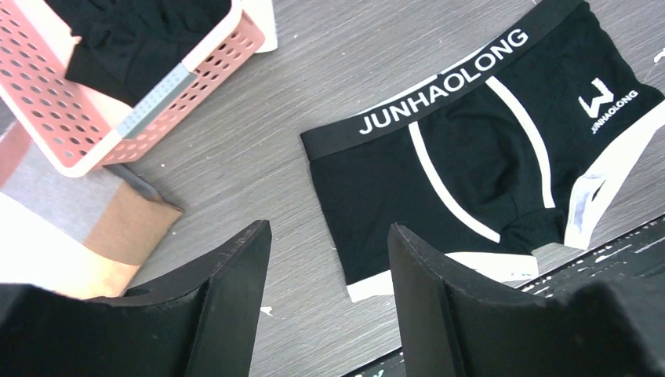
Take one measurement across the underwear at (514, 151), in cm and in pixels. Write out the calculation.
True size ≈ 35.0 cm
Edges: (337, 249), (639, 82)
Size in pixels = √((639 - 337)² + (249 - 82)²) = 345 px
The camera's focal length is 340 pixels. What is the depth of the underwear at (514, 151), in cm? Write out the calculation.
Depth = focal length × true size / size in pixels = 340 × 35.0 / 345 = 34.5 cm
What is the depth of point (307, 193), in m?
0.358
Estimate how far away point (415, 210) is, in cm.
35.1
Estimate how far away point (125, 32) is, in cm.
31.5
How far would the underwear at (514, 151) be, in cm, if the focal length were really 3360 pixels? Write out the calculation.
Depth = focal length × true size / size in pixels = 3360 × 35.0 / 345 = 340.9 cm
